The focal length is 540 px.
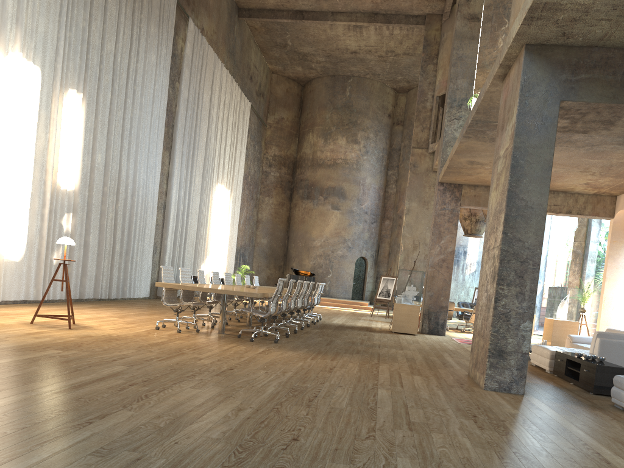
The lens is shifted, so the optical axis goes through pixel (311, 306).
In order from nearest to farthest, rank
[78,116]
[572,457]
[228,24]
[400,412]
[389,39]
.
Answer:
[572,457] → [400,412] → [78,116] → [228,24] → [389,39]

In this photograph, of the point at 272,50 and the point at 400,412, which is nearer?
the point at 400,412

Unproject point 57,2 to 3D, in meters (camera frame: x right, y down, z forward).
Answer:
(-4.86, -5.81, 10.23)

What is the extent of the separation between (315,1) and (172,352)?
60.5 feet

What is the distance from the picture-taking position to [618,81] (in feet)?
18.9

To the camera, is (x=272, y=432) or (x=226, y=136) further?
(x=226, y=136)

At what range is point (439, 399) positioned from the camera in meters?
5.22

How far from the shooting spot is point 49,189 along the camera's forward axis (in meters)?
10.5

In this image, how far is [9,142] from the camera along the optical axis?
30.7 feet

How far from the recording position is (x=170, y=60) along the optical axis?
50.6 ft

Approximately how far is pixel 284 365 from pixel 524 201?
3.28m

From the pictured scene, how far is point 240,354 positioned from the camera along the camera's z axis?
22.3 ft

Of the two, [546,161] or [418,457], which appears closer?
[418,457]

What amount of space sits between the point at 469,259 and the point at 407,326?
50.6 ft

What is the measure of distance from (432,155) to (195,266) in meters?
9.80

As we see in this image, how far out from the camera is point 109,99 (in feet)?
40.7

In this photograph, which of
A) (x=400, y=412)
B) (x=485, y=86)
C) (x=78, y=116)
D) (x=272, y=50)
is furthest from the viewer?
(x=272, y=50)

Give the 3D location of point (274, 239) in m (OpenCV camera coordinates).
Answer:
(-2.00, -3.60, 28.64)

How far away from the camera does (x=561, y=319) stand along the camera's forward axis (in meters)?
29.4

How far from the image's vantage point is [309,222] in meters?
27.8

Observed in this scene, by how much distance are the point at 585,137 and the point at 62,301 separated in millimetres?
10743

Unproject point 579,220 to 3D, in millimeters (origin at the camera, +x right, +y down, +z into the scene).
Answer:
(8612, -2756, 17259)

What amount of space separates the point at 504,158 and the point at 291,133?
23912 millimetres
